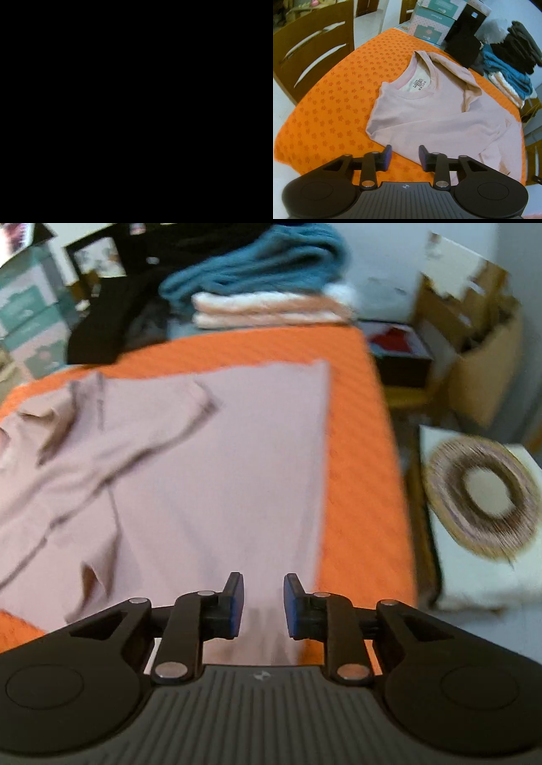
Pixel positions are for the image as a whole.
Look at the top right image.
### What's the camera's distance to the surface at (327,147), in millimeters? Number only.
185

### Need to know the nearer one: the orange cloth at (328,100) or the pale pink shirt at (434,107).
orange cloth

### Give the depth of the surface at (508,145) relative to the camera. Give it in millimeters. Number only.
328

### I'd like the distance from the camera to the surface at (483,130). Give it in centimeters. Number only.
30.0

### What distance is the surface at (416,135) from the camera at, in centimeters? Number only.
23.9

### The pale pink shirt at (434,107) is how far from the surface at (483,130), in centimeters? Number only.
15.9

